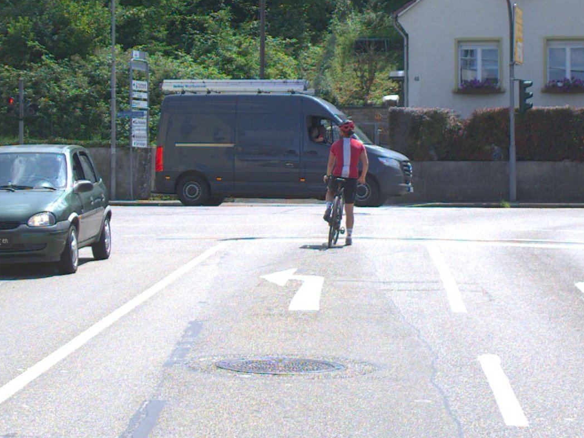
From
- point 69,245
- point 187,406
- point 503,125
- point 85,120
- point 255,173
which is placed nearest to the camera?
point 187,406

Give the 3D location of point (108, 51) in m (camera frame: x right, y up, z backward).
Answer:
(-5.58, 5.07, -57.62)

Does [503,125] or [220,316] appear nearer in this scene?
[220,316]

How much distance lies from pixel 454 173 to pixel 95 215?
30585mm

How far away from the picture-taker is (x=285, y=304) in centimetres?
1710

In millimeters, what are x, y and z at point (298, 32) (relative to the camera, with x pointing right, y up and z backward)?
(263, 7239, -74365)

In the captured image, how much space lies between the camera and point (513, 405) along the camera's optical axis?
1117 cm

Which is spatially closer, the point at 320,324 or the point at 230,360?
the point at 230,360

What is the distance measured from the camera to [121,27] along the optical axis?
5809 cm

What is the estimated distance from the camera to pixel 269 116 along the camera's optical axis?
4364cm

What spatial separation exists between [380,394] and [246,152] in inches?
1272

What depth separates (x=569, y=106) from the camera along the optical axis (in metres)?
50.1

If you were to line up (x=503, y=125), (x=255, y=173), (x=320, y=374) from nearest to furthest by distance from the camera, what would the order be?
(x=320, y=374), (x=255, y=173), (x=503, y=125)

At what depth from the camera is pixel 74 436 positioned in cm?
973

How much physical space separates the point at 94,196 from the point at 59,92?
34230 mm

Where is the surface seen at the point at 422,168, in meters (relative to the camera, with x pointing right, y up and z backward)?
(3.48, 1.35, -50.80)

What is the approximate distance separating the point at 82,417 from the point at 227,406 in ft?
2.92

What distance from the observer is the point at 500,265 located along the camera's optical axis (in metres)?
22.7

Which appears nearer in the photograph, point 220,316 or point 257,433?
point 257,433

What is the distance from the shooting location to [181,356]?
13187 millimetres

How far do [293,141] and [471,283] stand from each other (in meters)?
23.8

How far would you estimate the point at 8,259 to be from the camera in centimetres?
2035

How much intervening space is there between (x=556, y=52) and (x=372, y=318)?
40.4 metres
